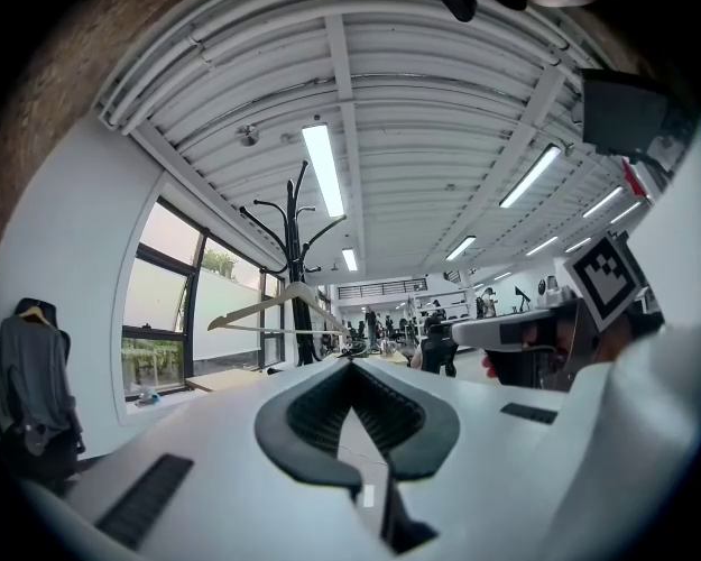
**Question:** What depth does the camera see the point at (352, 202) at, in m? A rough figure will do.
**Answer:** Estimated at 2.30 m.

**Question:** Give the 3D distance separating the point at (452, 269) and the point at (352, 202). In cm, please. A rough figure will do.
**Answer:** roughly 366 cm

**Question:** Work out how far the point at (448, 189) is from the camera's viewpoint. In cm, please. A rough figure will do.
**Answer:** Looks like 210 cm.

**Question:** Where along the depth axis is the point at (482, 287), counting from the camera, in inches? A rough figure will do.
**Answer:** Approximately 179 in.

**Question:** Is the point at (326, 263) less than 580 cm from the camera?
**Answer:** Yes.

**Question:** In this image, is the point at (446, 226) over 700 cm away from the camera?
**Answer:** No.

